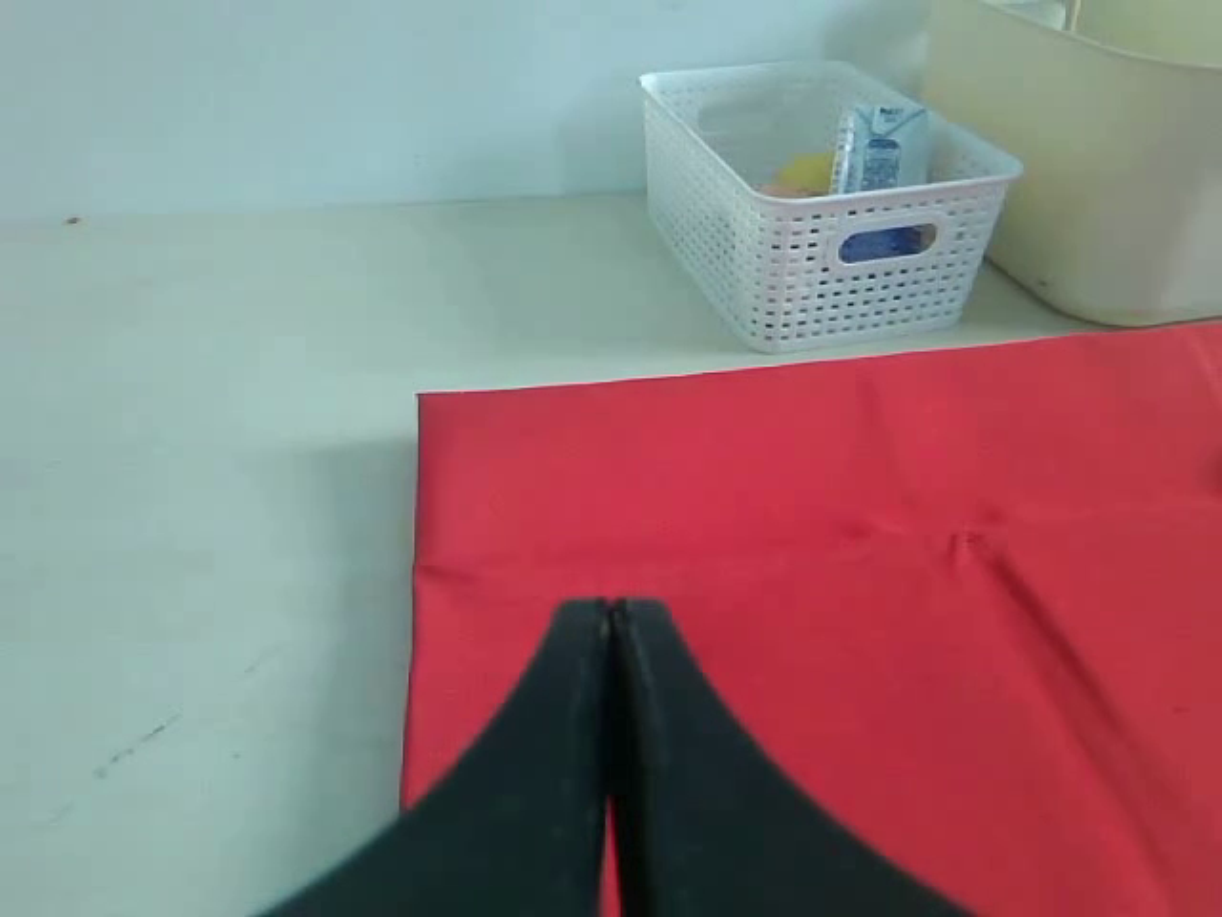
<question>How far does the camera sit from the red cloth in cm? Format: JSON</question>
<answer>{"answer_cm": 34.8}</answer>
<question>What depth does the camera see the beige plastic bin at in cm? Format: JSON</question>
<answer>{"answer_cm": 45.3}</answer>
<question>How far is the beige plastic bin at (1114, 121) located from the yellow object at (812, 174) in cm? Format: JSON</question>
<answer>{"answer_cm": 16.5}</answer>
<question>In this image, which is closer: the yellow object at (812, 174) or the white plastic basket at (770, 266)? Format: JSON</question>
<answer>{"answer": "white plastic basket"}</answer>
